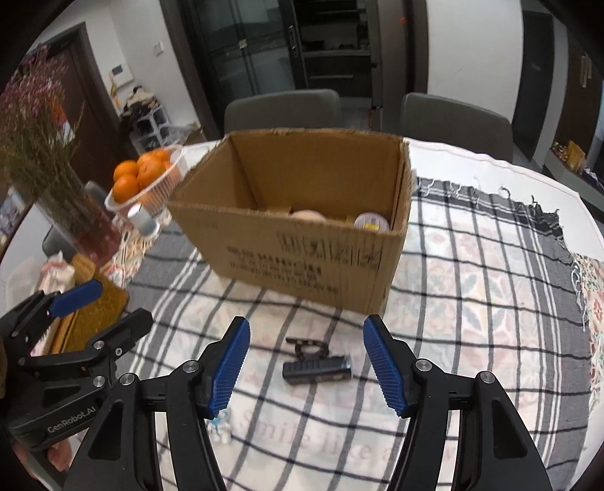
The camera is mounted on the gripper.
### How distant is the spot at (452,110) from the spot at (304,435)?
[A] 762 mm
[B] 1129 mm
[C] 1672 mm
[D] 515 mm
[A]

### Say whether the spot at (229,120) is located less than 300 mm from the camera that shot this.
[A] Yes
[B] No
[B]

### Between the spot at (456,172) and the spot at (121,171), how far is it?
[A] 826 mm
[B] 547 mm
[A]

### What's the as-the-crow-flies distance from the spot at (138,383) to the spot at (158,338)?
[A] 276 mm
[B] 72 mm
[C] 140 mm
[A]

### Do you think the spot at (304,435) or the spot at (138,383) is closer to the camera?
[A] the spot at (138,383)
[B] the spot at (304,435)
[A]

